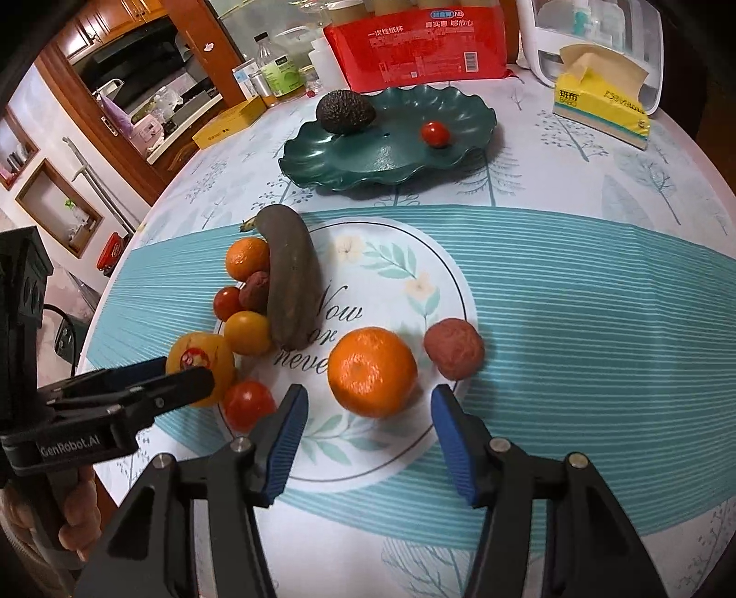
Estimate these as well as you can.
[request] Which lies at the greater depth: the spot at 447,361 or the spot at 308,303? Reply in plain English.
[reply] Of the pair the spot at 447,361 and the spot at 308,303, the one farther out is the spot at 308,303.
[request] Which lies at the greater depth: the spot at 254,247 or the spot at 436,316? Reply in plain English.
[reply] Of the pair the spot at 254,247 and the spot at 436,316, the one farther out is the spot at 254,247.
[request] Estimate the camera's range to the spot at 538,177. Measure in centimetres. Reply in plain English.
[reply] The camera sees the spot at 538,177 at a depth of 19.1 cm.
